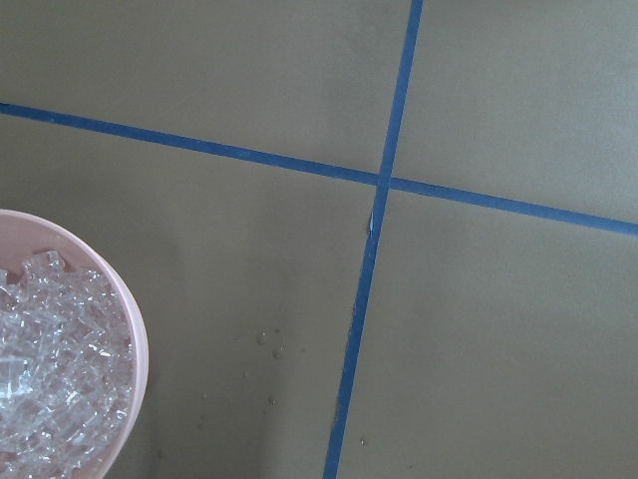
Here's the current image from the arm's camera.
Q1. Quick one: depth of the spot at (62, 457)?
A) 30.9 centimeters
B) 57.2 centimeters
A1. A

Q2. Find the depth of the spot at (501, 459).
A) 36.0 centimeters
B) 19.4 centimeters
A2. A

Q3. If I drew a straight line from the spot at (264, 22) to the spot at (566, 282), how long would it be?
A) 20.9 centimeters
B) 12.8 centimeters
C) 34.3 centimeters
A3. C

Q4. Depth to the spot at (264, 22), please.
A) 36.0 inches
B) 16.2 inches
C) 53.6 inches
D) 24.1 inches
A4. B

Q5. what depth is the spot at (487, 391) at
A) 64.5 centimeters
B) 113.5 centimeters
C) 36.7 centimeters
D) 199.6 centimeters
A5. C

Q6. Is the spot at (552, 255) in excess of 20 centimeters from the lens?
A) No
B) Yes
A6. B

